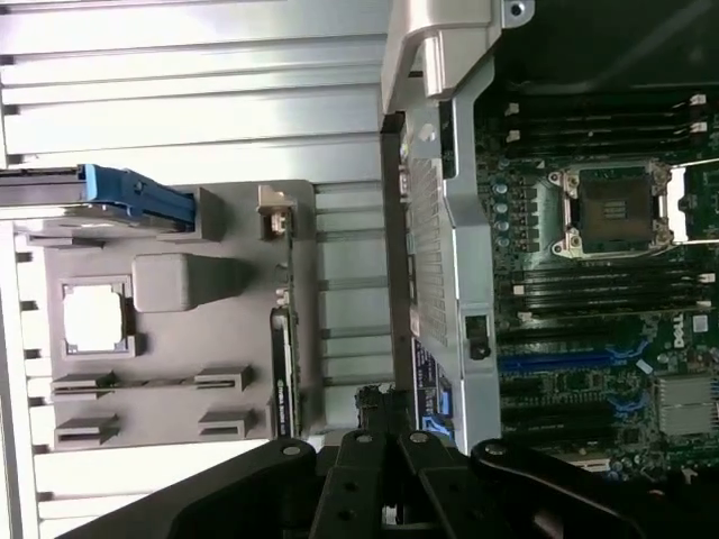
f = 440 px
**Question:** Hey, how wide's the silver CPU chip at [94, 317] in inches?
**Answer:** About 2.0 inches.

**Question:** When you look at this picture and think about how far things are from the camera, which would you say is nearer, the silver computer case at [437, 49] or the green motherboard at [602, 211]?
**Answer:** The silver computer case.

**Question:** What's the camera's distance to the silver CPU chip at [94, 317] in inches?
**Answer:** About 13.5 inches.

